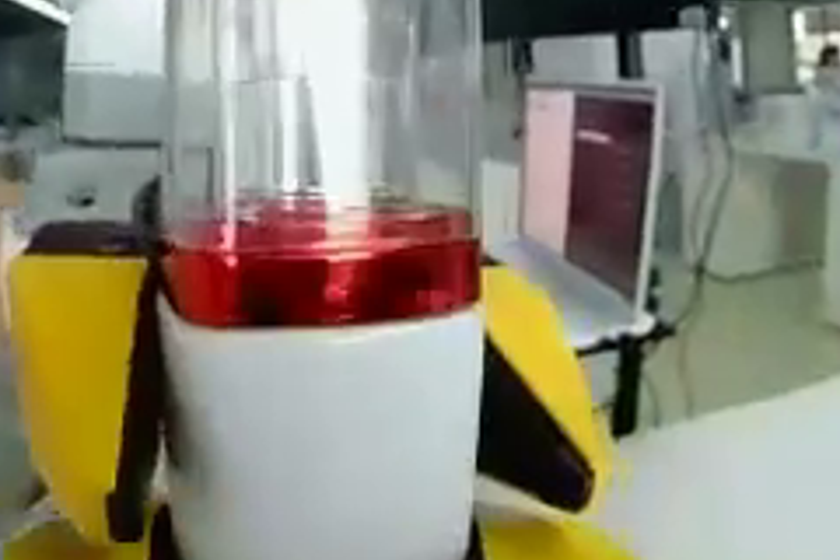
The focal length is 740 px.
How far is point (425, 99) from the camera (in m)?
0.078
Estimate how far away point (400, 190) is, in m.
0.078
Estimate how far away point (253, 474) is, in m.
0.077
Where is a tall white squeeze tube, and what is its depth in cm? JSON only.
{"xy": [320, 176], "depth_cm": 7.6}
